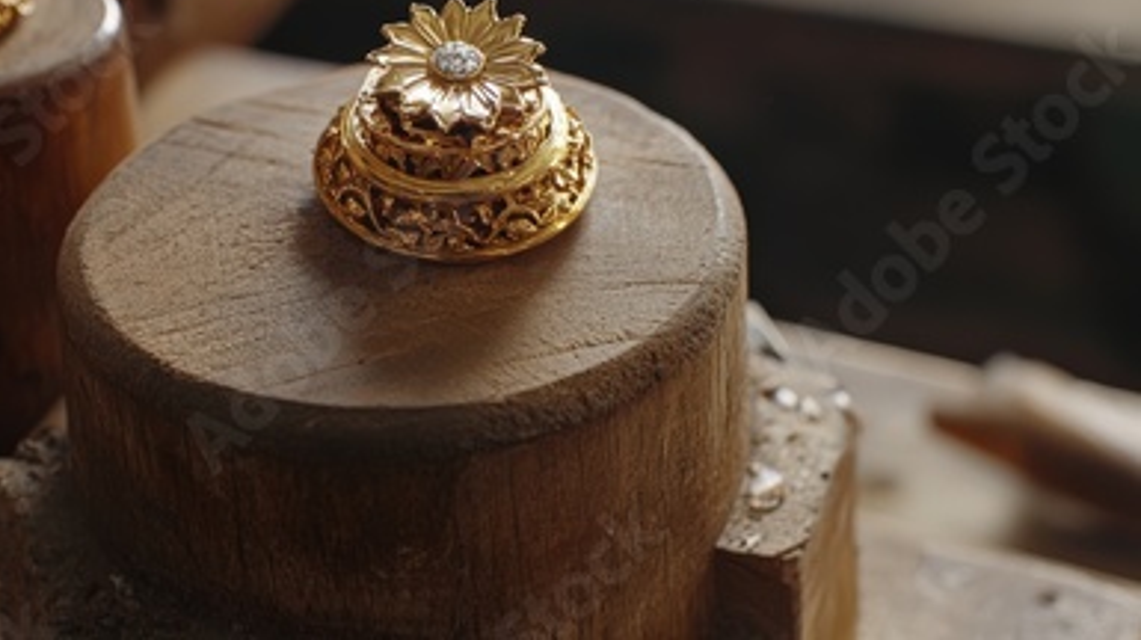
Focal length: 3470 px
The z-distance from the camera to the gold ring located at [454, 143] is 30 centimetres.
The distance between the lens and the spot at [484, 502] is 29 centimetres.
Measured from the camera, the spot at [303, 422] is 29 centimetres away.
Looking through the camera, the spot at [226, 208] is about 32 centimetres away.
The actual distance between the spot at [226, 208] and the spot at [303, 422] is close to 3 centimetres.
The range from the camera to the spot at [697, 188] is 32 centimetres.
